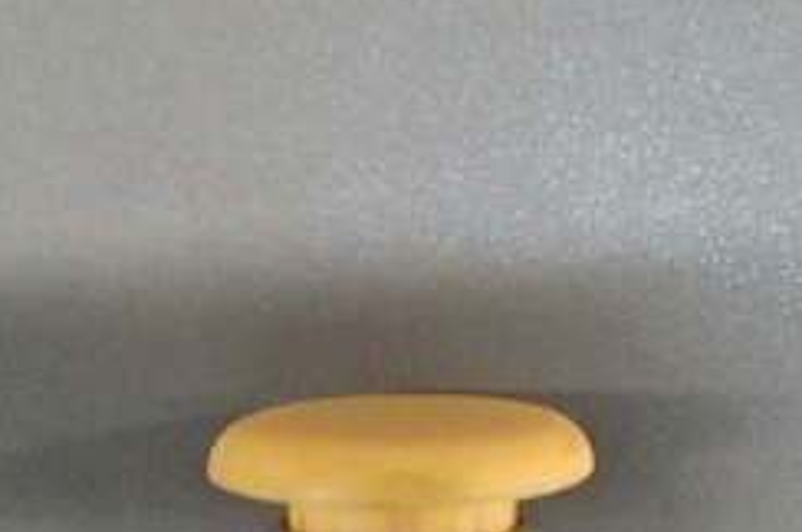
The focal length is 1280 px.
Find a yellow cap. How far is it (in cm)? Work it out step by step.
Position in the image: (405, 471)
Endpoints: (208, 476), (589, 476)
Size in the image = 589 - 208 = 381 px
Real size ~ 3.9 cm
Distance = focal length * real size / size in the image = 1280 * 3.9 / 381 = 13.1 cm
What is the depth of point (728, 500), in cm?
15.2
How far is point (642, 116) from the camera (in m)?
0.146
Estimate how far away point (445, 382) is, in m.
0.150
